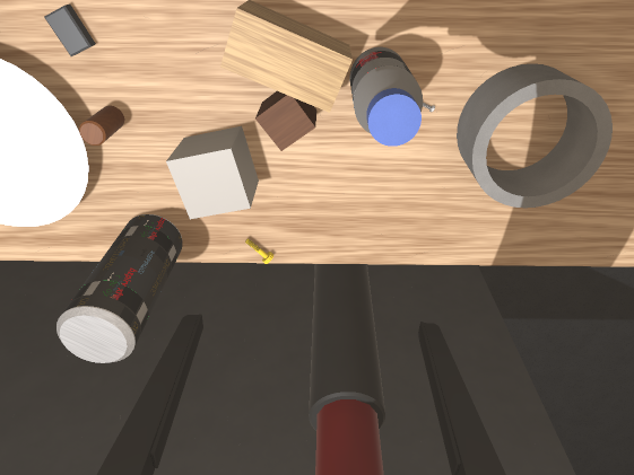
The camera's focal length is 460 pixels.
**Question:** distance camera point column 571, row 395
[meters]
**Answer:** 1.726

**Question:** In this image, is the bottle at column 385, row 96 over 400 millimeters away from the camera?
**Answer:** no

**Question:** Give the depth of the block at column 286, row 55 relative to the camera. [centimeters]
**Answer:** 29.4

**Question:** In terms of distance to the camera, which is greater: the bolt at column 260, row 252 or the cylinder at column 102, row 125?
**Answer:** bolt

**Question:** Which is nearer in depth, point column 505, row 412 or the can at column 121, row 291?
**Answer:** can at column 121, row 291

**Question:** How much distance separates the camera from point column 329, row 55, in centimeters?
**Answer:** 29.4

